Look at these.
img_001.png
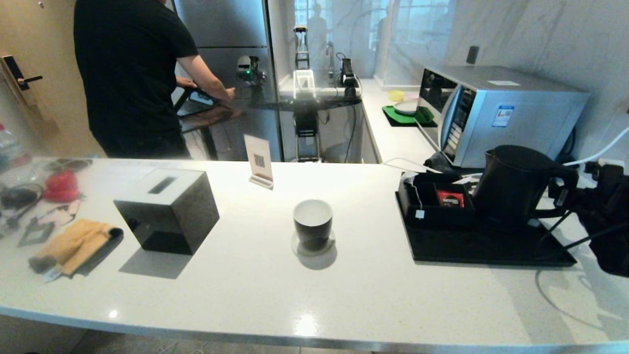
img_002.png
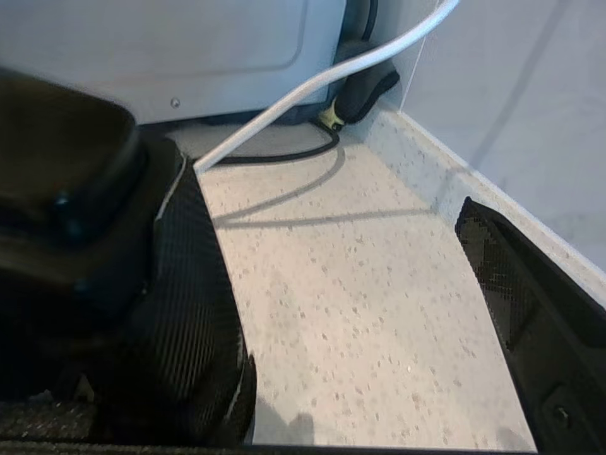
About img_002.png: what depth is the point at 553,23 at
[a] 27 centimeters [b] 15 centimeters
[a] 27 centimeters
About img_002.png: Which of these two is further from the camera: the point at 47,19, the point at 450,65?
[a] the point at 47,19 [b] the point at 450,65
[b] the point at 450,65
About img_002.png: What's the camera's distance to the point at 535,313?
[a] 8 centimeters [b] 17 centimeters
[a] 8 centimeters
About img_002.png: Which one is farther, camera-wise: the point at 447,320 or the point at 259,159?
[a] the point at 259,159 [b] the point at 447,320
[a] the point at 259,159
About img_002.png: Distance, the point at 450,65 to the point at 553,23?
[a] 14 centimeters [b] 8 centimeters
[b] 8 centimeters
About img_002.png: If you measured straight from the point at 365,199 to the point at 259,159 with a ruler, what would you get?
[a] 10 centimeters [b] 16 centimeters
[a] 10 centimeters
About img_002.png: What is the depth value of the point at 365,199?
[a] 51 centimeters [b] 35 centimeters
[b] 35 centimeters
